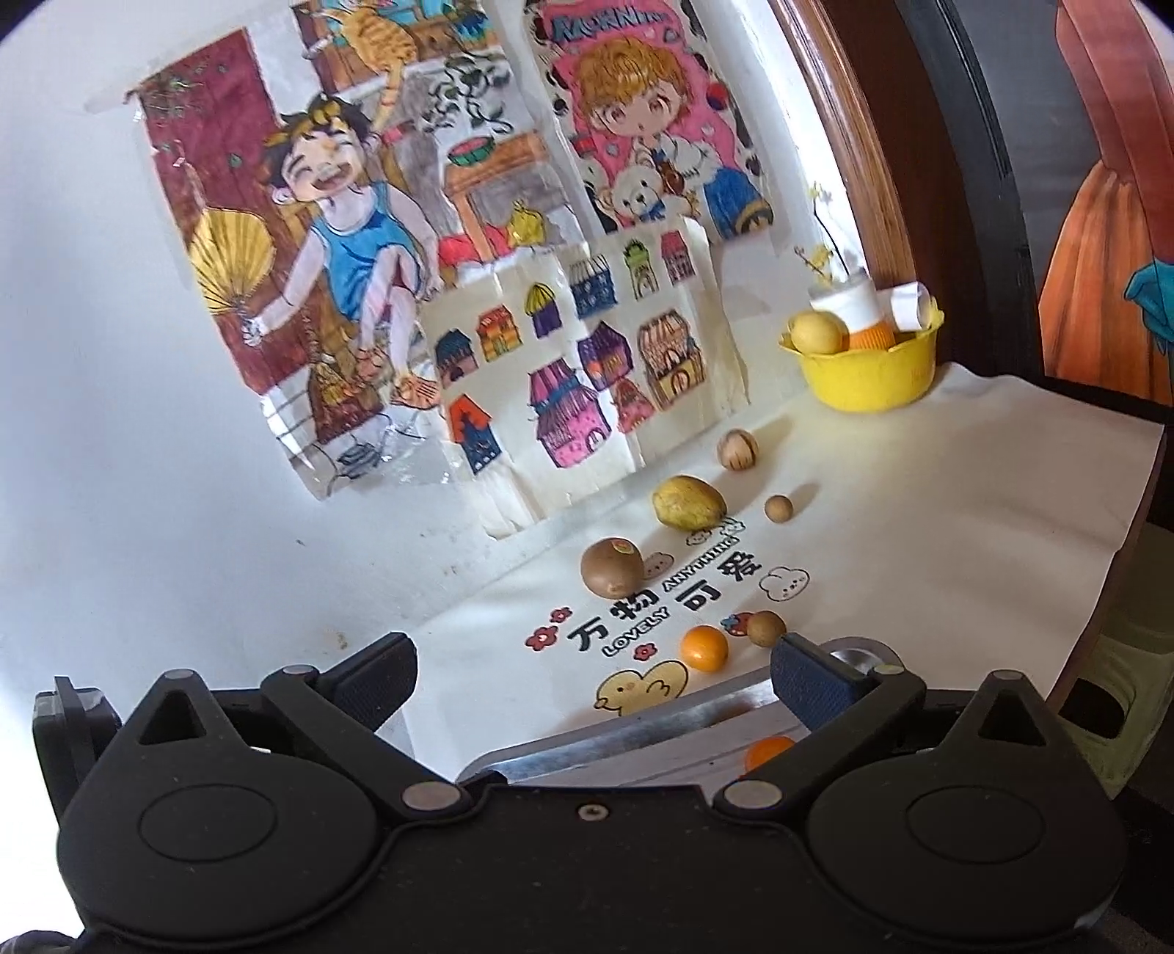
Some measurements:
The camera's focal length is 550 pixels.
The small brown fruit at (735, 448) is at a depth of 59.6 cm.
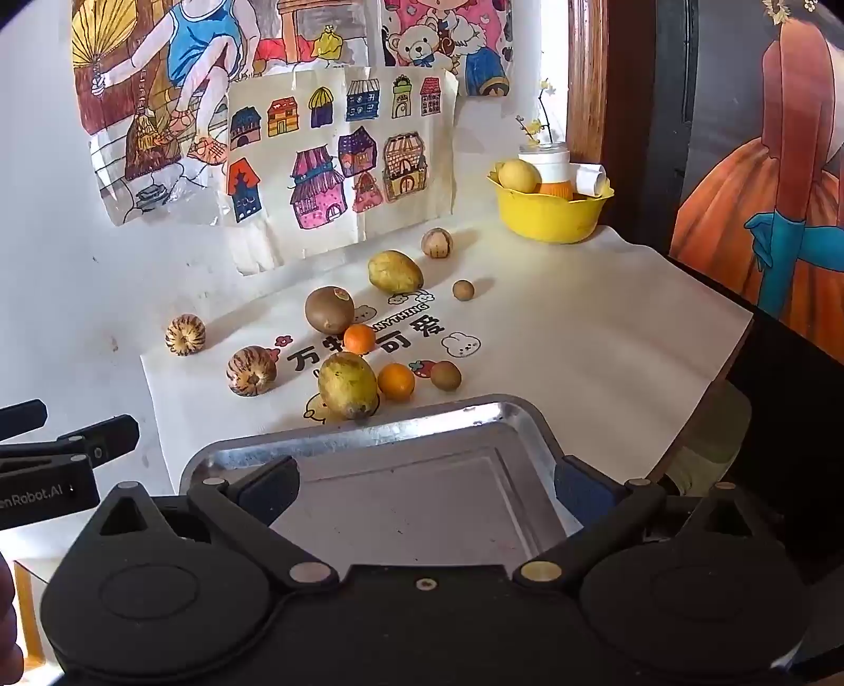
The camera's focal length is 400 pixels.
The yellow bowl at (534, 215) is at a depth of 56.0 cm.
